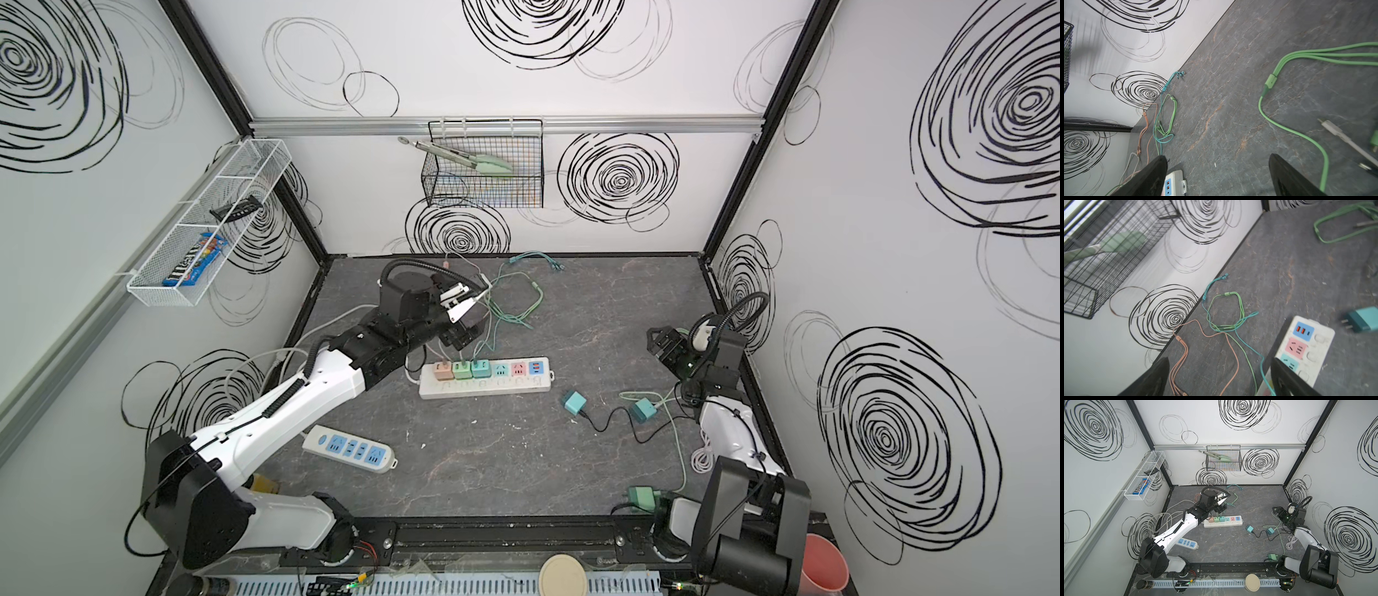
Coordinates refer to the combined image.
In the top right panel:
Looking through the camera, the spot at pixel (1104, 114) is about 27.7in away.
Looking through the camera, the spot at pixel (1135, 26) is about 15.0in away.
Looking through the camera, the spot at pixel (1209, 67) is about 13.7in away.
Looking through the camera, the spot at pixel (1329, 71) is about 6.1in away.
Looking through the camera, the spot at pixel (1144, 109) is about 29.1in away.
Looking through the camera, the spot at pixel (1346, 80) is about 5.6in away.
